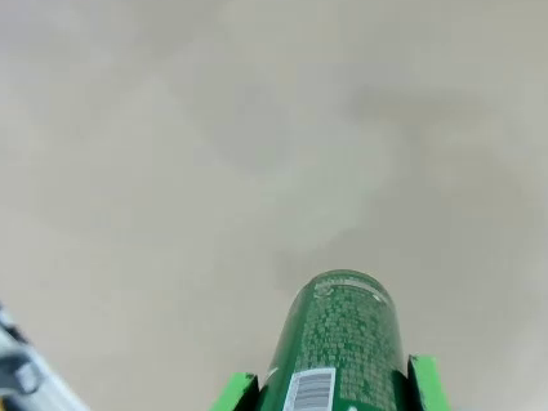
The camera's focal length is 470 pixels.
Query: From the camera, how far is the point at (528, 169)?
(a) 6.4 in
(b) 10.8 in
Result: b
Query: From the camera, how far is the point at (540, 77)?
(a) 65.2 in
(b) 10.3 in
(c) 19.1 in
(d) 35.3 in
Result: b
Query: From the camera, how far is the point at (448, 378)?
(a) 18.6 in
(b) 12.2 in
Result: b
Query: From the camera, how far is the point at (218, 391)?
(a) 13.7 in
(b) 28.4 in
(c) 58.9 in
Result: a
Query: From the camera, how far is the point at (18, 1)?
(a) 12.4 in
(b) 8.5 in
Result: a
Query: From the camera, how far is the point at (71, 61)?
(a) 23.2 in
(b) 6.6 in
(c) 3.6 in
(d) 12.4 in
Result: d
